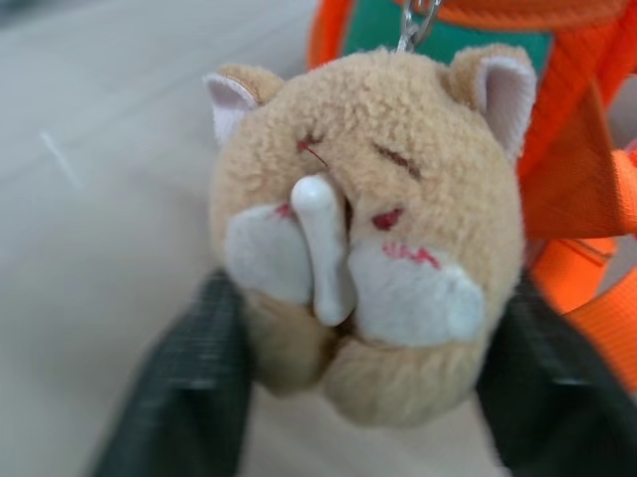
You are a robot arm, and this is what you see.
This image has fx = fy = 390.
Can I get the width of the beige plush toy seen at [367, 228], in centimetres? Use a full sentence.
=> For the beige plush toy seen at [367, 228], the width is 5.8 cm.
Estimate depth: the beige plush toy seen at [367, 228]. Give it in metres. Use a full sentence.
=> The z-distance from the camera to the beige plush toy seen at [367, 228] is 0.067 m.
